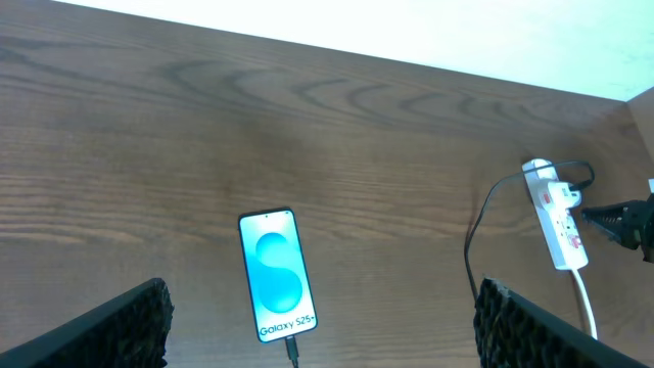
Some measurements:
How wide should I open the fingers to get around the phone in metres? Answer in JSON.
Answer: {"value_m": 0.073}
Camera distance of the phone in metres? Answer in JSON.
Answer: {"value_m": 0.423}
How long is the phone from one end to the other in metres? Answer in JSON.
Answer: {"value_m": 0.161}
